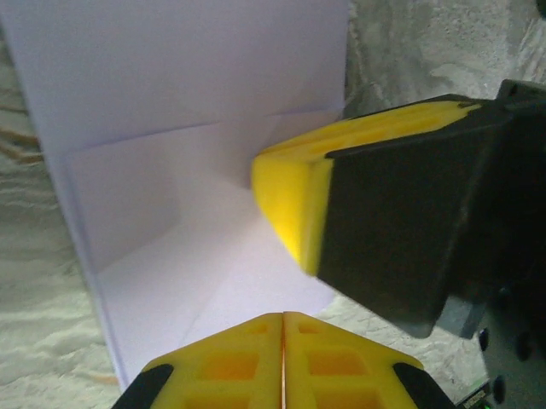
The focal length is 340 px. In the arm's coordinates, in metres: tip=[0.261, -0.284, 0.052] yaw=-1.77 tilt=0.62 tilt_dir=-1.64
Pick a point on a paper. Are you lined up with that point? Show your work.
Paper: at (120, 70)
Spot straight below the gripper: (221, 270)
Error right in the picture ~ -0.023 m
Error up in the picture ~ 0.069 m
Picture right, in the arm's axes = (cos(yaw), sin(yaw)) = (cos(-1.77), sin(-1.77)) = (-0.198, -0.980)
Picture up, in the arm's axes = (-sin(yaw), cos(yaw)) = (0.980, -0.198)
Move = error right * picture right + error up * picture up = -0.023 * (-0.198, -0.980) + 0.069 * (0.980, -0.198) = (0.072, 0.009) m
New position = tip + move = (0.261, -0.284) + (0.072, 0.009) = (0.333, -0.275) m
Distance to move = sqrt(0.072**2 + 0.009**2) = 0.073 m
Lined up (within 0.02 m)? 0.073 >= 0.02, so no
